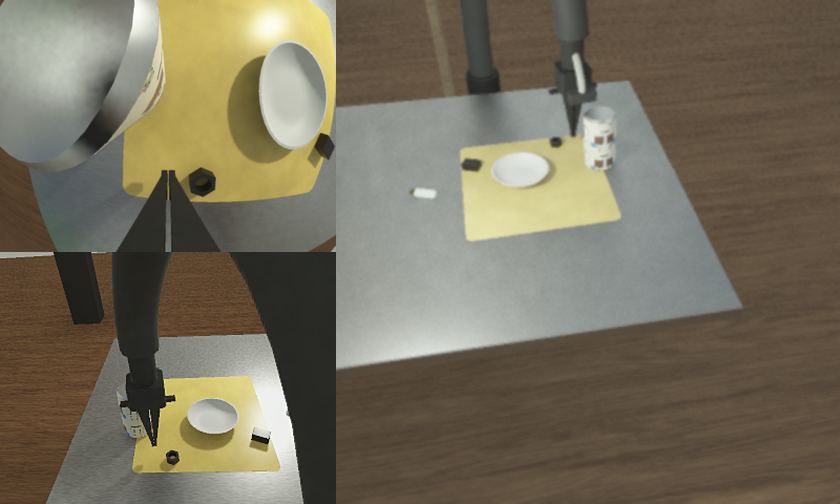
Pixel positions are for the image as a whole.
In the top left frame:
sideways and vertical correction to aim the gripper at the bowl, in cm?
14.5 cm right and 7.5 cm up should do it.
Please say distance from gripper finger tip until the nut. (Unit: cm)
I'd put it at 5.2 cm.
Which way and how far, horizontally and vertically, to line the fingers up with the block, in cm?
Shift it 21.6 cm right and 1.2 cm up.
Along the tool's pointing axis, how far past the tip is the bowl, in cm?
That'd be 2.2 cm.
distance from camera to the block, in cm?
It's roughly 13.6 cm from the lens.
